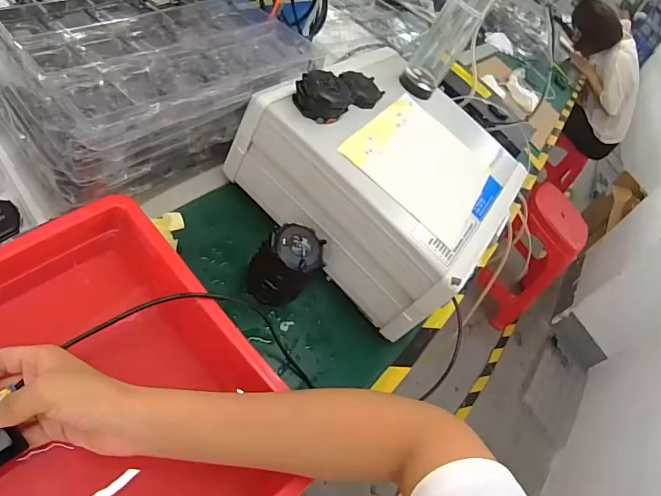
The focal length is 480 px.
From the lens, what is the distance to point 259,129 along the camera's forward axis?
471 mm

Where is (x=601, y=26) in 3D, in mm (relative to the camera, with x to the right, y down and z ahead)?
(1316, -969, 1763)

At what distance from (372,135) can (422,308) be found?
7.27 inches

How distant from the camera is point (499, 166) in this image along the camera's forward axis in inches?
23.73

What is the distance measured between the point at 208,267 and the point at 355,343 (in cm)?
17.8

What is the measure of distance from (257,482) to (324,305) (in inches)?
8.59

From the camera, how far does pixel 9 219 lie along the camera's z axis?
360 mm

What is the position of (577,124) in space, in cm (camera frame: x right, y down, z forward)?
(126.3, -58.1, 208.5)

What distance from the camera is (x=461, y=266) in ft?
1.459

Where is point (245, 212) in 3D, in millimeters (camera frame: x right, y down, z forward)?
(-95, -40, 527)

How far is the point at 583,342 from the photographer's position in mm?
1902

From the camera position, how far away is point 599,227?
2253 millimetres

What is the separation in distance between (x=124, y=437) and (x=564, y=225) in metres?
1.639

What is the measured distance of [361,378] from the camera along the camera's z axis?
0.496m

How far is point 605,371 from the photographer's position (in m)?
1.956

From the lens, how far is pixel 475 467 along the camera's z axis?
254mm

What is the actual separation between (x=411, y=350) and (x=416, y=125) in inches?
10.33
